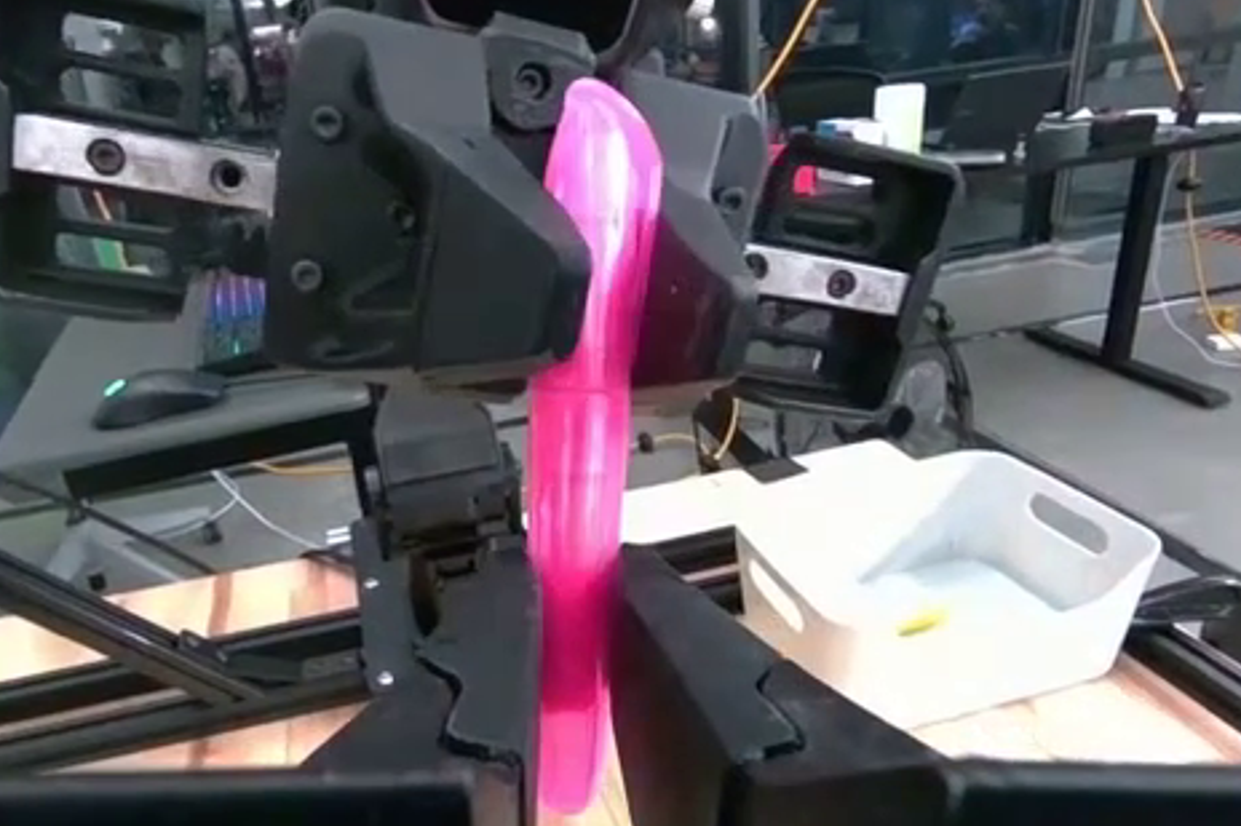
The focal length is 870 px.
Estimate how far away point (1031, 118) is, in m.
2.389
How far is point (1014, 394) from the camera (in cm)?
282.7
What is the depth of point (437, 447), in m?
0.480
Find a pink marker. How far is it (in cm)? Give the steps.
Pixel: (605, 161)
Endpoints: (529, 442), (628, 450)
Size in the image = sqrt((628 - 529)^2 + (450 - 442)^2) = 99 px
Actual size ≈ 1.1 cm
Depth = focal length * actual size / size in the image = 870 * 1.1 / 99 = 9.7 cm
